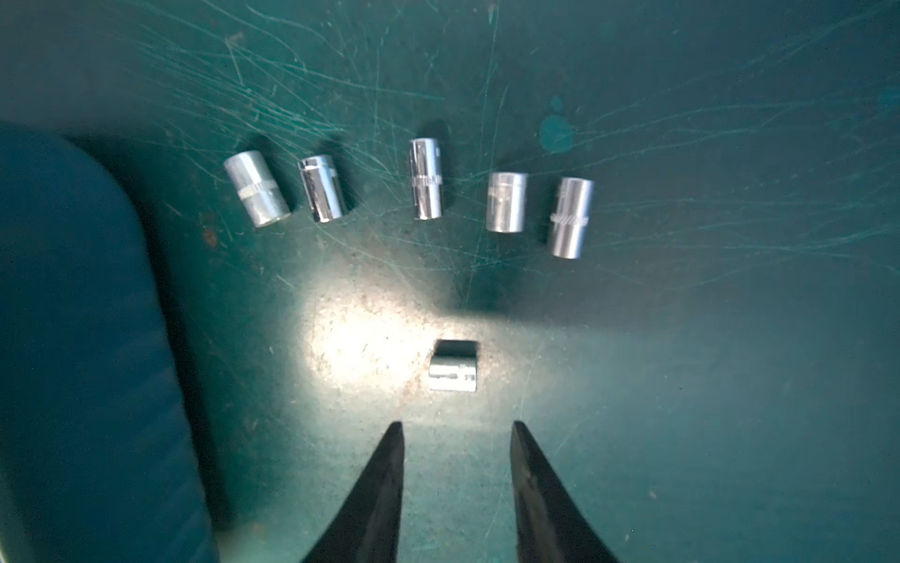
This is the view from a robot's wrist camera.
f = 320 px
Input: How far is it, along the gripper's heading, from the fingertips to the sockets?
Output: 4.7 centimeters
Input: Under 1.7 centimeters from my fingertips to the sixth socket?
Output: no
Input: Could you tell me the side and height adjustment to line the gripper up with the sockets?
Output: left 0.8 centimeters; up 6.7 centimeters
